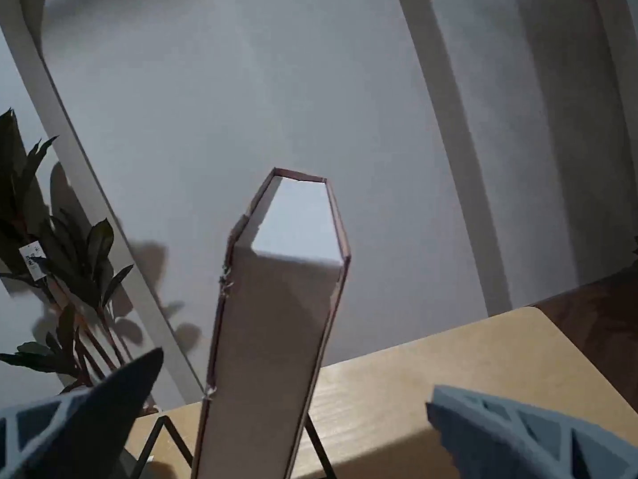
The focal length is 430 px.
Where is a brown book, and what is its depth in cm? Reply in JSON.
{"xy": [286, 259], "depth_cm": 14.8}
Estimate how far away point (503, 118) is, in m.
1.57
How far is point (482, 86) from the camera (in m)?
1.54
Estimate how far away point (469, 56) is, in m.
1.51
